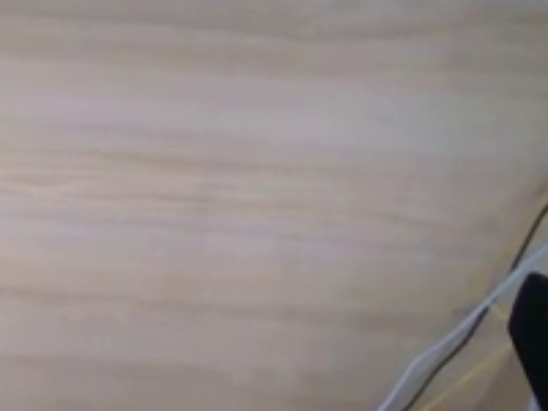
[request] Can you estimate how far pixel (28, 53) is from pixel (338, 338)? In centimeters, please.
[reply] 55.7 centimeters.
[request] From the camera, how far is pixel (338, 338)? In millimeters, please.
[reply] 1234 millimeters.
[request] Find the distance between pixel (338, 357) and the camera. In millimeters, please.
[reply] 1258 millimeters.
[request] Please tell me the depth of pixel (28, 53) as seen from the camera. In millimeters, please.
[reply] 915 millimeters.
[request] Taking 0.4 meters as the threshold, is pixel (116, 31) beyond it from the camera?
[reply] Yes.
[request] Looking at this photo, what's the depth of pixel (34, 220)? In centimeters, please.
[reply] 103.8 centimeters.
